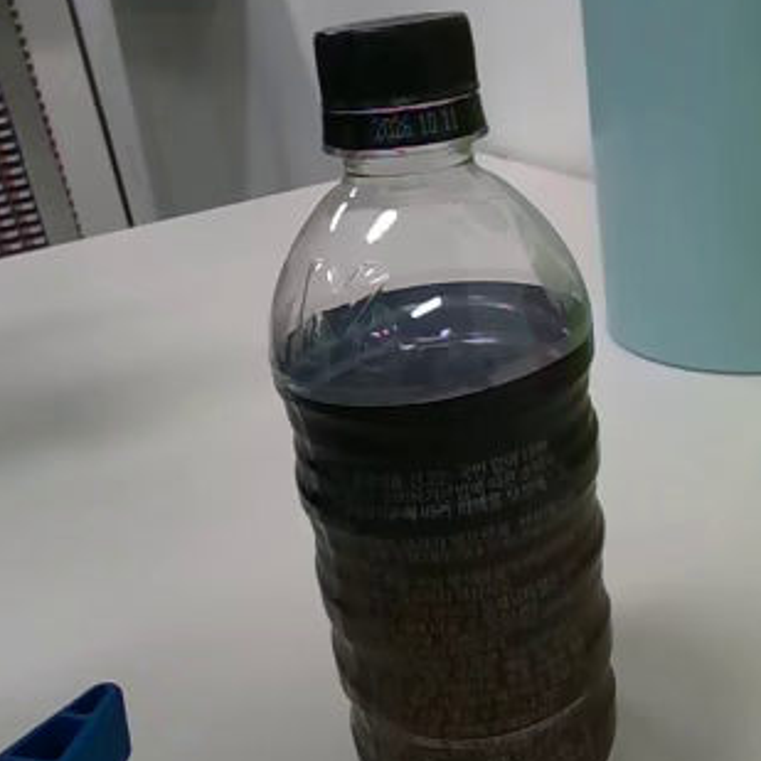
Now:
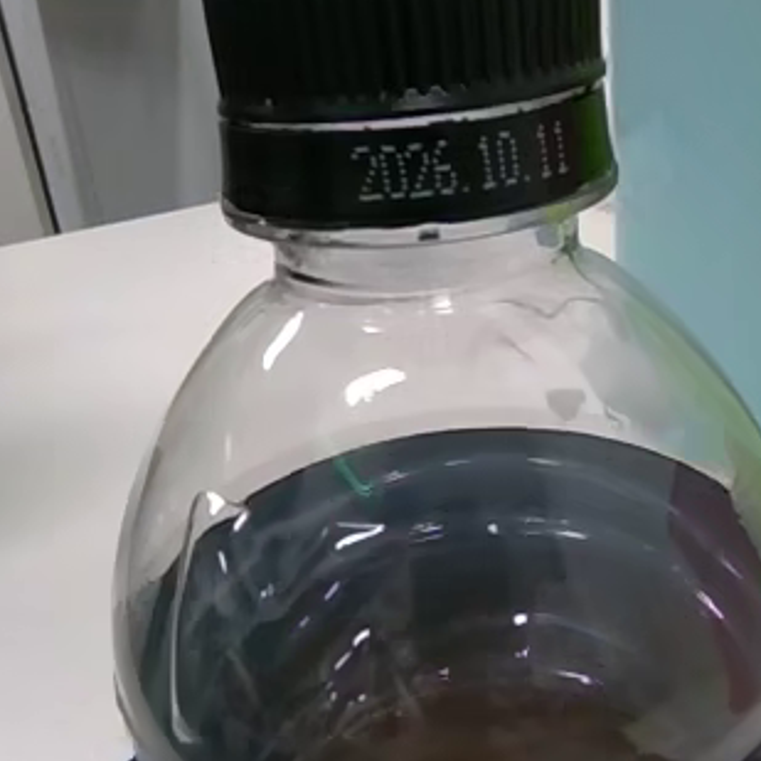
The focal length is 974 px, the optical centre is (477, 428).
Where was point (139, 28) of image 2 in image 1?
[209, 43]
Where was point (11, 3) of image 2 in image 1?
[90, 24]
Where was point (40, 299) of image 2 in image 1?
[139, 273]
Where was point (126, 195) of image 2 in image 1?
[199, 198]
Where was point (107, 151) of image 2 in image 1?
[180, 158]
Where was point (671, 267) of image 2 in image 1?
[632, 217]
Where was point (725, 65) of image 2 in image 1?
[659, 59]
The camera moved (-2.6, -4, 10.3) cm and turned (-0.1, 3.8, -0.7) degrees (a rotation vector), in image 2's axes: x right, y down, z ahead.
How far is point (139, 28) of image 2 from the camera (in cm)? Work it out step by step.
Match in image 1: (209, 43)
Lens distortion: small
With the camera's turn undone = (209, 43) rotated by (0.1, -3.8, 0.7) degrees = (143, 29)
Parallax in x = 143 - 139 = 4 px, too small to triangulate
Estimated depth ≈ 153.5 cm
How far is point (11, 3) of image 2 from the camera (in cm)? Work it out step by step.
Match in image 1: (90, 24)
Lens distortion: too large to triangulate
Estimated depth ≈ 219.8 cm
